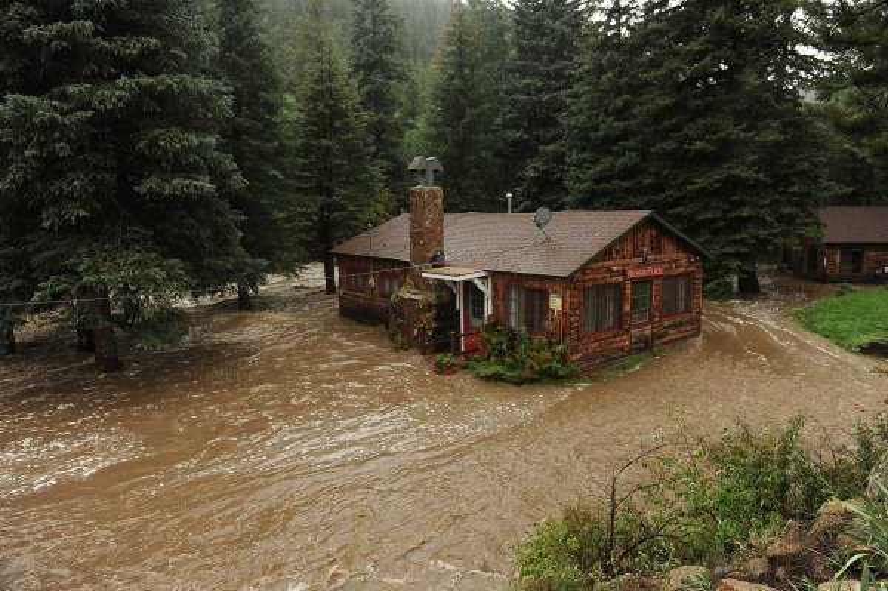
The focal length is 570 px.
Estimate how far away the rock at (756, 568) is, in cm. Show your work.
Opposite edges: (745, 567), (770, 567)
True span ≈ 18.9 cm
Span in the image = 770 - 745 = 25 px
Depth = focal length · true span / span in the image = 570 · 18.9 / 25 = 430.9 cm
